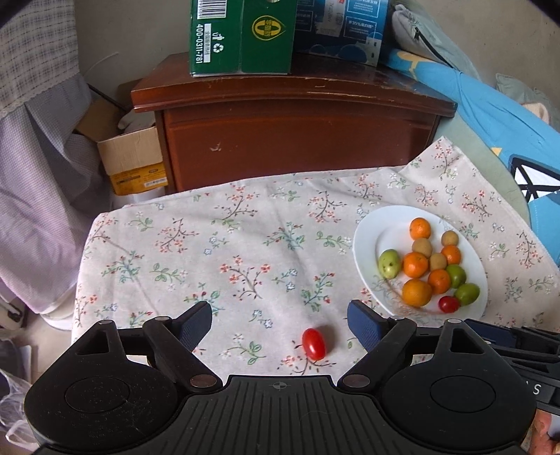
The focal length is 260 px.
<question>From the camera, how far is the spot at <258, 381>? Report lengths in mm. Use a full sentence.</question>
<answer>The range from the camera to the spot at <258, 381> is 62 mm.</answer>
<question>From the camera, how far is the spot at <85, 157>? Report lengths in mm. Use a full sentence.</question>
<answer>The range from the camera to the spot at <85, 157> is 358 mm.</answer>
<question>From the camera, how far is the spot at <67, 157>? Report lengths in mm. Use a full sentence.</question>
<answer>The range from the camera to the spot at <67, 157> is 314 mm.</answer>
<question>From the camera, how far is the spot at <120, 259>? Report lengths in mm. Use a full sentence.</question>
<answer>The range from the camera to the spot at <120, 259> is 280 mm.</answer>
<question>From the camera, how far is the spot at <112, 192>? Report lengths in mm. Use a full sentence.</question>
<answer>The range from the camera to the spot at <112, 192> is 462 mm.</answer>
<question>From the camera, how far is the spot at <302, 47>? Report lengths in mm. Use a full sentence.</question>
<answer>The range from the camera to the spot at <302, 47> is 450 mm.</answer>
